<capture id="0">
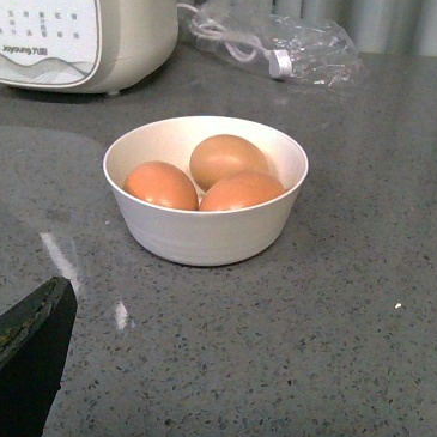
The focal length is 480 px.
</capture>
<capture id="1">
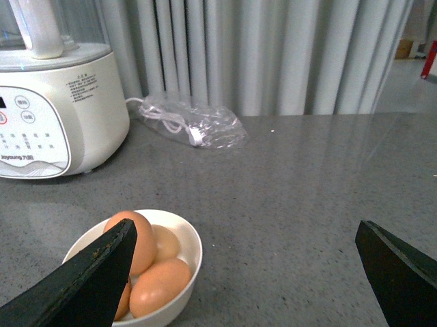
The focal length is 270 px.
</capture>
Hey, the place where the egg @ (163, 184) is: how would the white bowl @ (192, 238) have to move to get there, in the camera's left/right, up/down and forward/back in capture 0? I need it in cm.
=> 1.7 cm left, 2.8 cm up, 1.9 cm forward.
